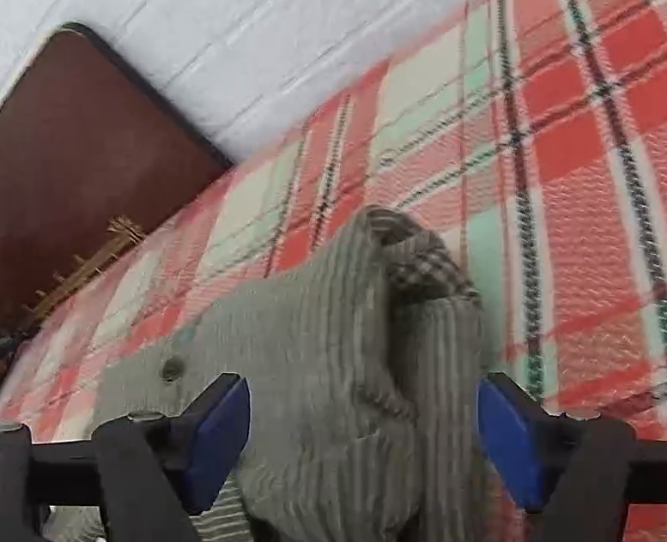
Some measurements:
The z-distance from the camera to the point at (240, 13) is 555 mm.
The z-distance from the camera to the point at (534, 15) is 352 mm.
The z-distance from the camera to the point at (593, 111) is 266 mm.
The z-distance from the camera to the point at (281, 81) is 602 mm.
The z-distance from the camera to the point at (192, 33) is 579 mm.
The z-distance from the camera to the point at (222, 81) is 614 mm.
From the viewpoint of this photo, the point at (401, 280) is 228 mm away.
